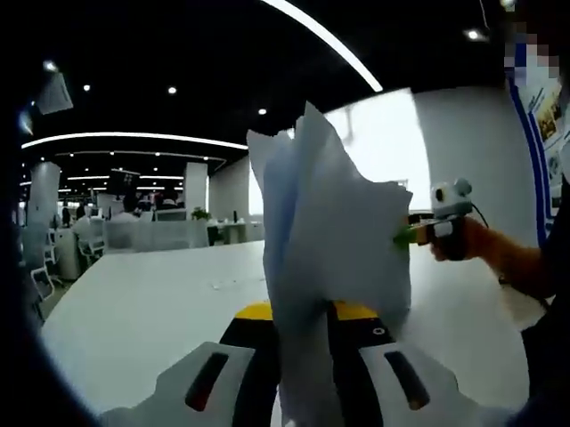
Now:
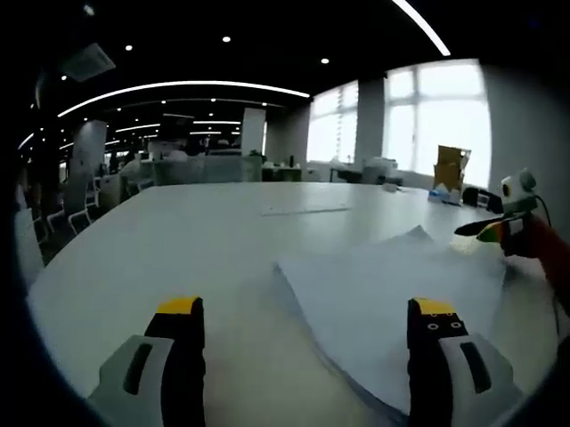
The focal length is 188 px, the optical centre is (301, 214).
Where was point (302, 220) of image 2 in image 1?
[253, 289]
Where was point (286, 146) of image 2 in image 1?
[228, 200]
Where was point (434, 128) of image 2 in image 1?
[370, 164]
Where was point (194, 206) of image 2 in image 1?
[152, 282]
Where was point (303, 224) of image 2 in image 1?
[254, 294]
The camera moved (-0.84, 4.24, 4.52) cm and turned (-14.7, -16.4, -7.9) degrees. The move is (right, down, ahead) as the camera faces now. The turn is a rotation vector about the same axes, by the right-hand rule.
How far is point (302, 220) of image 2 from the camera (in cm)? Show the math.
In image 1: (253, 289)
Lens distortion: too large to triangulate
Estimated depth ≈ 39.5 cm
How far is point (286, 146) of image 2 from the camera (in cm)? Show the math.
In image 1: (228, 200)
Lens distortion: small
With the camera's turn undone = (228, 200) rotated by (14.7, 16.4, 7.9) degrees = (289, 145)
Shift in x = 289 − 286 = 3 px, too small to triangulate
Estimated depth ≈ 572.0 cm
